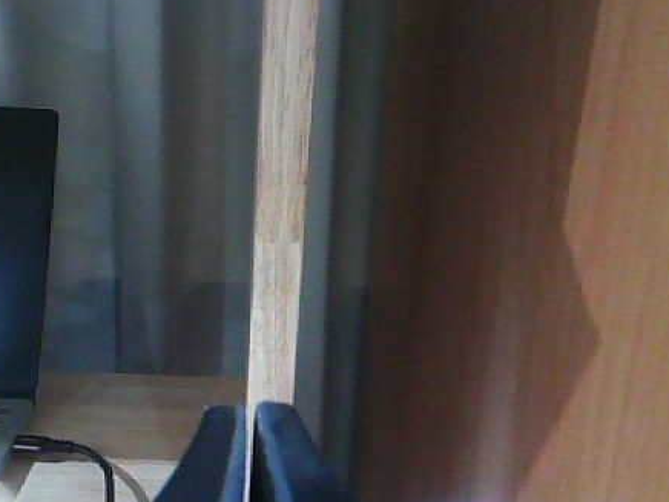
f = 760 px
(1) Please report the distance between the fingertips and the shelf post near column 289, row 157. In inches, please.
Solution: 6
